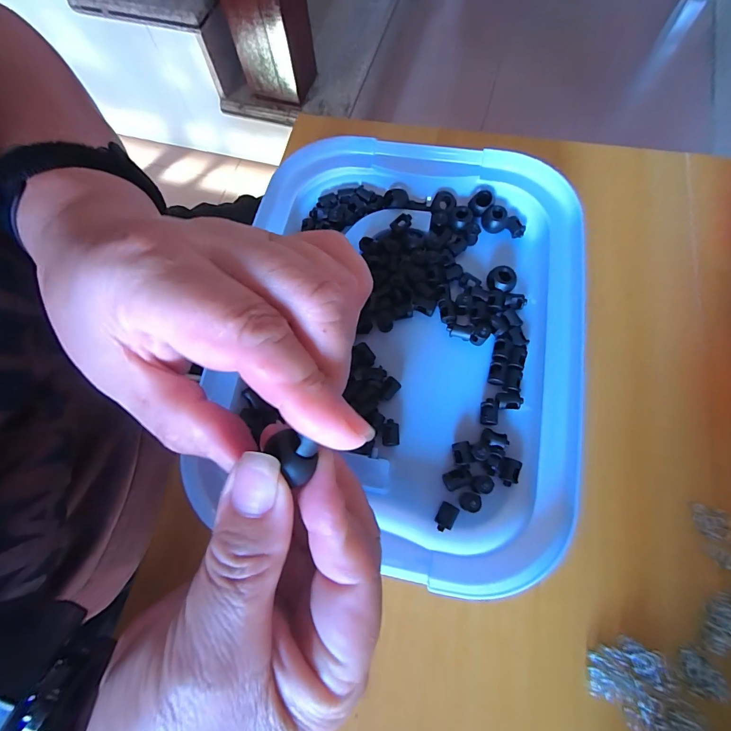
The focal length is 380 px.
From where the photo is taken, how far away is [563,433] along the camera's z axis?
0.195 meters

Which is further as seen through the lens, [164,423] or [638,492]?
[638,492]

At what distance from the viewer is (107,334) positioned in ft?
0.378

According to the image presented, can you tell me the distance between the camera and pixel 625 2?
1.143 meters

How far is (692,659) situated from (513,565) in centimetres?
9.5

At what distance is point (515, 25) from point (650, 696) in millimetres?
1733

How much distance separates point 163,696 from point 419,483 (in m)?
0.143

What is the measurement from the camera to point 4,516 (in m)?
0.158

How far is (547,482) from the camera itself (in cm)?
19.0

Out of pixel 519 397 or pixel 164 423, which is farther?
pixel 519 397

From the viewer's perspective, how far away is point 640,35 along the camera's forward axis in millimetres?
1171

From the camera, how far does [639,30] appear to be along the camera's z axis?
3.824 ft

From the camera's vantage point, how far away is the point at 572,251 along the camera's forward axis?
232 millimetres

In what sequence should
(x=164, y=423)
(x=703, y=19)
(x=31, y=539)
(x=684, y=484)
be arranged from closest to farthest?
(x=164, y=423) → (x=31, y=539) → (x=684, y=484) → (x=703, y=19)

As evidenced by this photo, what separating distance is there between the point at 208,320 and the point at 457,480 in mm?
161

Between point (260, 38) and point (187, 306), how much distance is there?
0.888m

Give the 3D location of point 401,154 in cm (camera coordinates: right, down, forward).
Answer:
(2.5, -14.6, 26.3)

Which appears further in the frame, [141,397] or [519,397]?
[519,397]

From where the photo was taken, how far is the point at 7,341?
0.172 meters

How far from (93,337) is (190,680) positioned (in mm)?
101

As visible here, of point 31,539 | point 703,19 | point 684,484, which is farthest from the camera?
point 703,19

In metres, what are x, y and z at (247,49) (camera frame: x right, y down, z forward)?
(-0.231, -0.617, 0.739)

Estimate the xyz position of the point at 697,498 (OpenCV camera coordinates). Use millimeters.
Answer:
(176, 71, 201)
